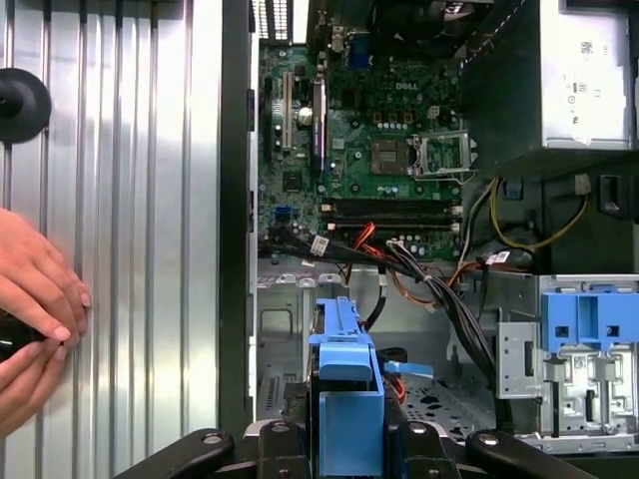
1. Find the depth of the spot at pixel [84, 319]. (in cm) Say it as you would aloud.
Forty-four centimetres.
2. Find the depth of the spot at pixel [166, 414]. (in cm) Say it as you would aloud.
Forty-five centimetres.
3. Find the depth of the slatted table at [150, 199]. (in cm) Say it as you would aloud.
Forty-five centimetres.
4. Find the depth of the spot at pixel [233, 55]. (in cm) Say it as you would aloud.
Twenty-nine centimetres.
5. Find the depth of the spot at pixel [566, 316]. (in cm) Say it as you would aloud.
Thirty-one centimetres.
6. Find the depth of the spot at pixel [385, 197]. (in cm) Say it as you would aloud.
Forty-five centimetres.
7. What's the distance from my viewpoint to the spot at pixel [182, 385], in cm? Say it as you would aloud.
Forty-five centimetres.
